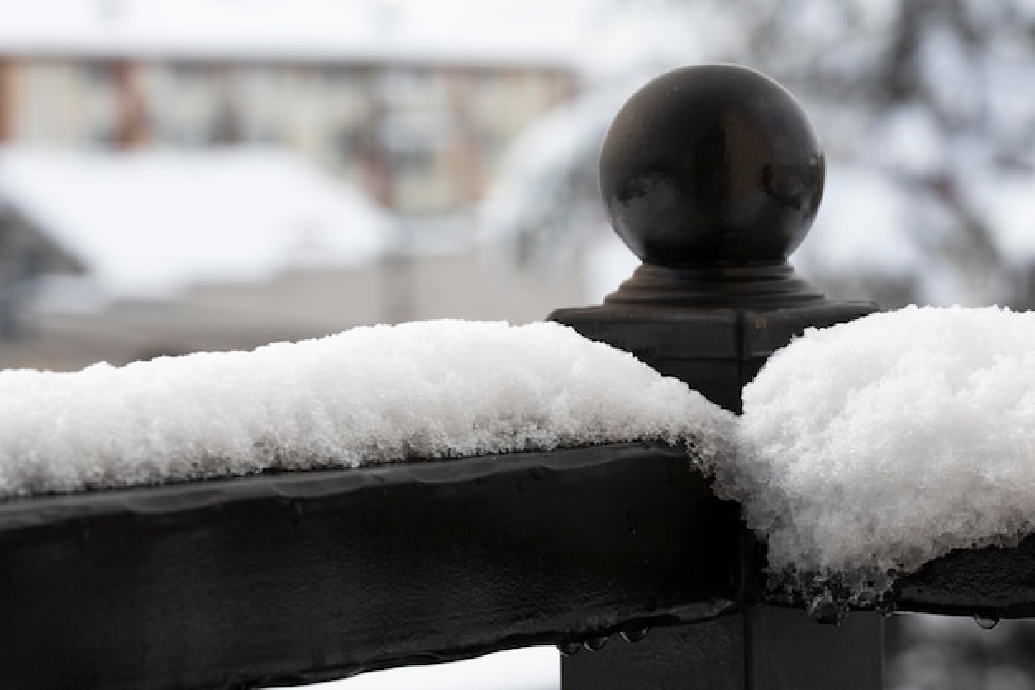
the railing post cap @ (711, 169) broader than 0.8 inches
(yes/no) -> yes
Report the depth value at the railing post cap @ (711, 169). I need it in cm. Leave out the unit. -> 47.7
